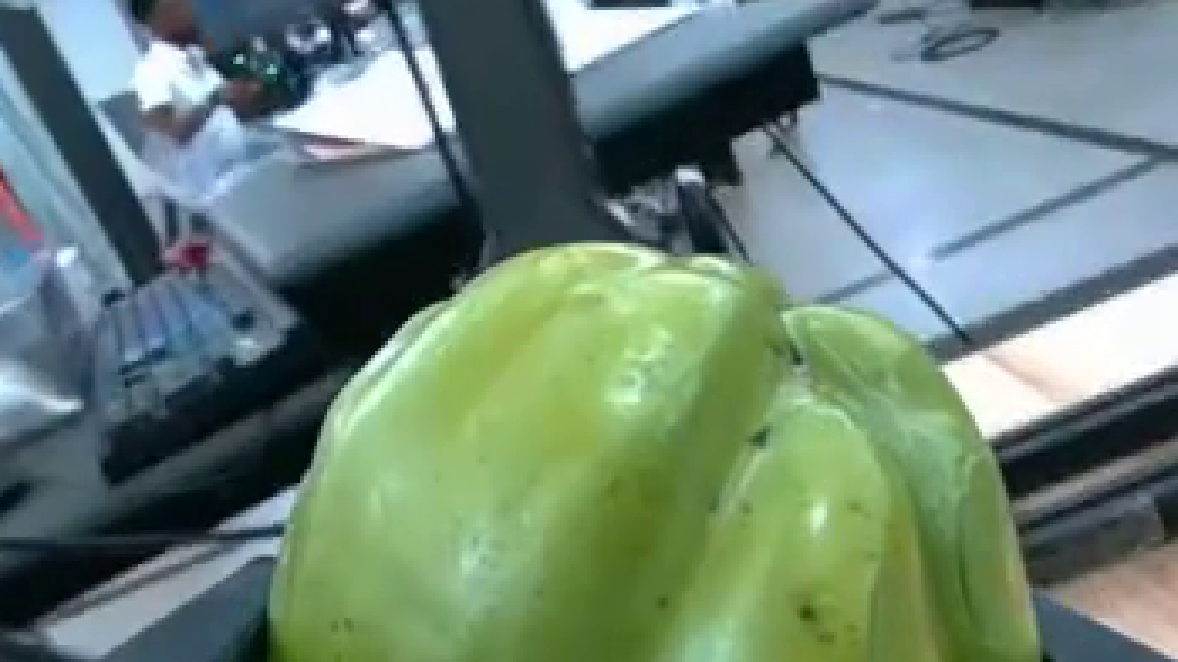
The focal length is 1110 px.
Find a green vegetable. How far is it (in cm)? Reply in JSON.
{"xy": [659, 636], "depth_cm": 7.7}
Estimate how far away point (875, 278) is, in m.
2.753
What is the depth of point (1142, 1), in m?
3.925
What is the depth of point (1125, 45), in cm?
357.0
